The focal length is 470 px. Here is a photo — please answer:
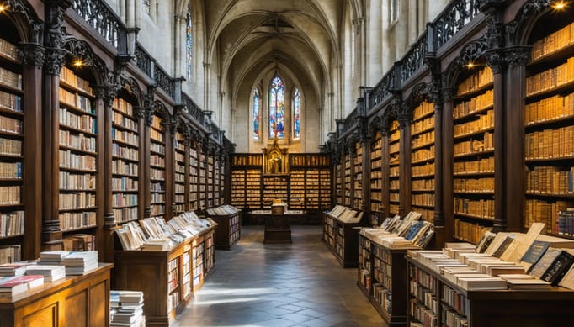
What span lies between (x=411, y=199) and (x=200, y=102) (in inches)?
486

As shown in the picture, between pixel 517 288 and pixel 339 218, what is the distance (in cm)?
893

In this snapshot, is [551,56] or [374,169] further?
[374,169]

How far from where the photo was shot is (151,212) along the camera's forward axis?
8.75 m

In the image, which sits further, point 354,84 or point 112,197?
point 354,84

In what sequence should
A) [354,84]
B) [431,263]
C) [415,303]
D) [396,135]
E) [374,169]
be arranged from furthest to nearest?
[354,84]
[374,169]
[396,135]
[415,303]
[431,263]

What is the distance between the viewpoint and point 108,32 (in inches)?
267

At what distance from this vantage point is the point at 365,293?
7.55 metres

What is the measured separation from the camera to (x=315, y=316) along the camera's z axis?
20.6 feet

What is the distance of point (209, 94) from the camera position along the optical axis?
1940 cm

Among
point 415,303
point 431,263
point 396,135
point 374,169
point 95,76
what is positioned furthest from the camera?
point 374,169

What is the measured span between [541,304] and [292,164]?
20.9 meters

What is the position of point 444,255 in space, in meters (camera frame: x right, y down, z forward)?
(1.54, 0.90, 4.57)

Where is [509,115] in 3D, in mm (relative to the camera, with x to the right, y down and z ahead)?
(2252, -484, 4779)

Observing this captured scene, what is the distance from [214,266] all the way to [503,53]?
7498mm

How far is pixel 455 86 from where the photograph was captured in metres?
6.60

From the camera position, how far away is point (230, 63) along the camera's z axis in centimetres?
2548

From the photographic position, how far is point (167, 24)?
14.0 m

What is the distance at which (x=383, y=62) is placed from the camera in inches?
524

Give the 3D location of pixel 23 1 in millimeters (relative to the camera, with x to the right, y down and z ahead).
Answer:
(-2494, -1534, 4411)

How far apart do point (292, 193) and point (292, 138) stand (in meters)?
6.30

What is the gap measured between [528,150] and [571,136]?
550mm

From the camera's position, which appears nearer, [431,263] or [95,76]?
[431,263]
